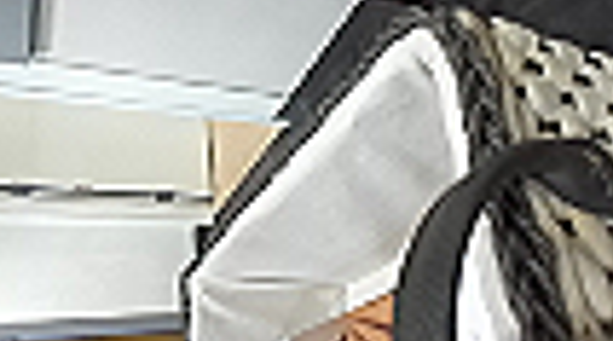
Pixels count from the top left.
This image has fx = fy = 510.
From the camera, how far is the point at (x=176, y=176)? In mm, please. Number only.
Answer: 3081
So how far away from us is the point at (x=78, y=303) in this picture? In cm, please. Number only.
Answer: 277.3
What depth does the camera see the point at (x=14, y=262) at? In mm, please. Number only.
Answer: 2702
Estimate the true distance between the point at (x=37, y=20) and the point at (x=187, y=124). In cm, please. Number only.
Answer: 131.4
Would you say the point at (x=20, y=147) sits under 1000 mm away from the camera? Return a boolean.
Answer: false
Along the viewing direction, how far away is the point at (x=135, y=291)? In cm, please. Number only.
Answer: 289.8
